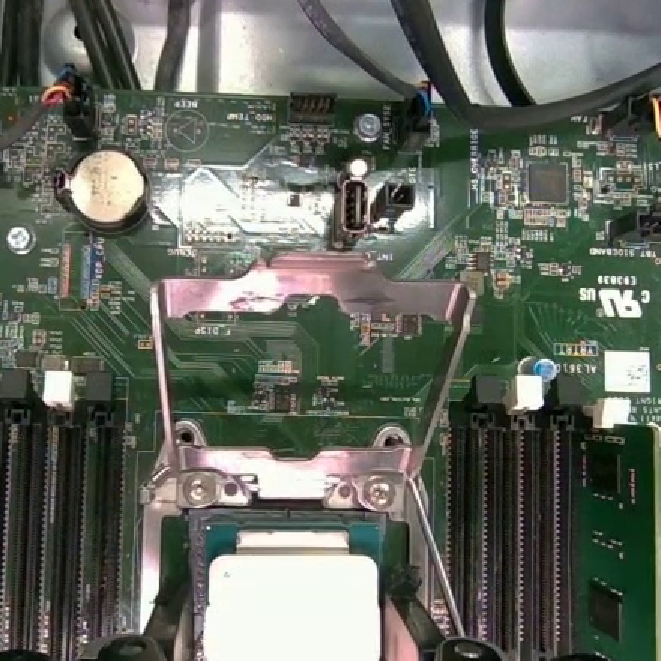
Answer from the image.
Operator: Tell me the width of the chip near x=549, y=187 in the real world. Use inches. Leave out the unit.
Robot: 0.5
Operator: depth from camera for the motherboard
Use inches. Leave out the unit.
Robot: 6.1
Operator: What's the z-distance of the chip near x=549, y=187 from the camera? Use inches. Leave out the unit.
Robot: 6.6
Operator: The motherboard near x=582, y=498 is how far from the chip near x=549, y=187? Use inches. Leave out the unit.
Robot: 3.4
